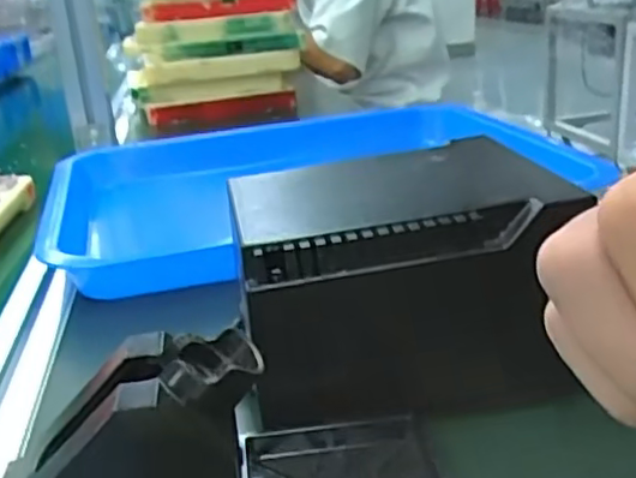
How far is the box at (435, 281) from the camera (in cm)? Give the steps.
Opposite edges: (230, 197), (596, 197)
Actual size ≈ 16.5 cm
Size in pixels = 596 − 230 = 366 px
Focal length ≈ 740 px
Depth = focal length × actual size / size in pixels = 740 × 16.5 / 366 = 33.4 cm
